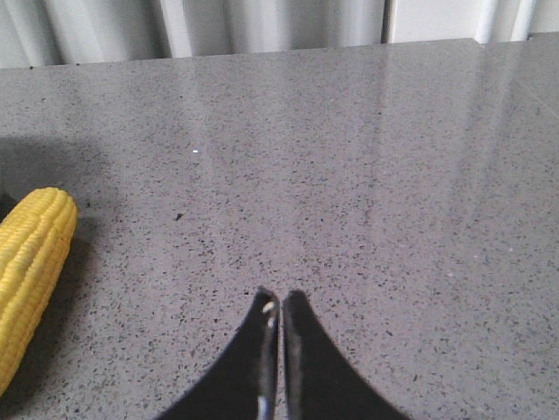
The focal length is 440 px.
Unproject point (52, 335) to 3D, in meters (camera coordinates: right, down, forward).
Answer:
(-0.134, 0.074, 0.265)

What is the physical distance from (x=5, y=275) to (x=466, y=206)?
30.9cm

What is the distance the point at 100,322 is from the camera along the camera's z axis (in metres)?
0.27

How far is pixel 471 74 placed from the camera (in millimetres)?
528

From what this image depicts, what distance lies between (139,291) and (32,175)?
0.20 m

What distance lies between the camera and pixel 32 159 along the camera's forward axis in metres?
0.42

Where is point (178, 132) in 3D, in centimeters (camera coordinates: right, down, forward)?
(-10.4, -8.0, 45.4)

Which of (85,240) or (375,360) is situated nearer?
(375,360)

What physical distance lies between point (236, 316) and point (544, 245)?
21.3 centimetres

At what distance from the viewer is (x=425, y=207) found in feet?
1.11

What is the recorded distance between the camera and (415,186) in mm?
361

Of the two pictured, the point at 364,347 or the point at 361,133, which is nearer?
the point at 364,347

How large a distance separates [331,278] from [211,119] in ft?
0.84

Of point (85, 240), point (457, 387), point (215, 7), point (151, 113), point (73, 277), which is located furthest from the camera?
point (215, 7)

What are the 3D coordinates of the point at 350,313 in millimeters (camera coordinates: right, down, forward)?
(43, 62, 266)

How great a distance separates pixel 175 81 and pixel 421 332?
435 mm

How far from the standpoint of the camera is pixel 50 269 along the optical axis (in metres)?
0.27

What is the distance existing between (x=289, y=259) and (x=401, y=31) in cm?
46.4

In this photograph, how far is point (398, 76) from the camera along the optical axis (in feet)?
1.75

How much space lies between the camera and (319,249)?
31.0cm

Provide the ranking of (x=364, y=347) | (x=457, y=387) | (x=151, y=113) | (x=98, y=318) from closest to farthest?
(x=457, y=387) → (x=364, y=347) → (x=98, y=318) → (x=151, y=113)

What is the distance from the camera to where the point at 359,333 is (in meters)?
0.26

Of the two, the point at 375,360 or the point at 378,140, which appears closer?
the point at 375,360
